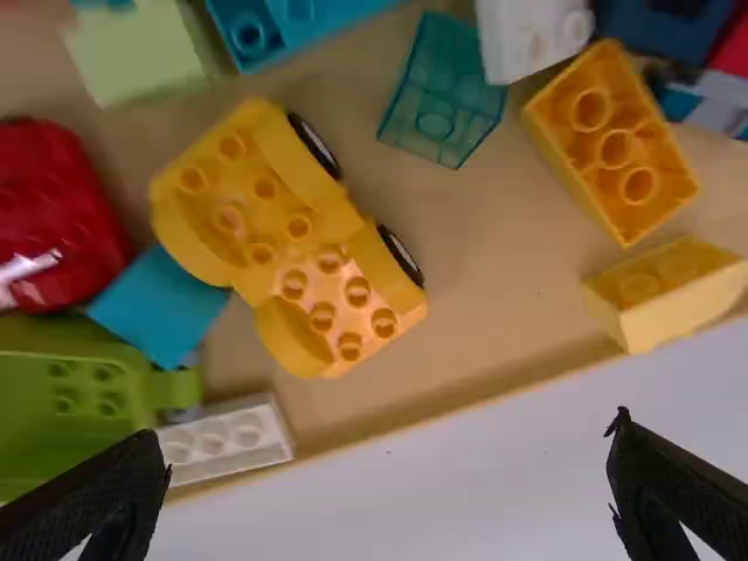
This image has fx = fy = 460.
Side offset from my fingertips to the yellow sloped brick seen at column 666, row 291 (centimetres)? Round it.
10 centimetres right
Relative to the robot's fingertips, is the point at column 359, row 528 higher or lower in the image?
lower
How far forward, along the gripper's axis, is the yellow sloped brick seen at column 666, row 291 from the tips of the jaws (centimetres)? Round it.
8 centimetres
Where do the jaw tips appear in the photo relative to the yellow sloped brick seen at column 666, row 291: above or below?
below
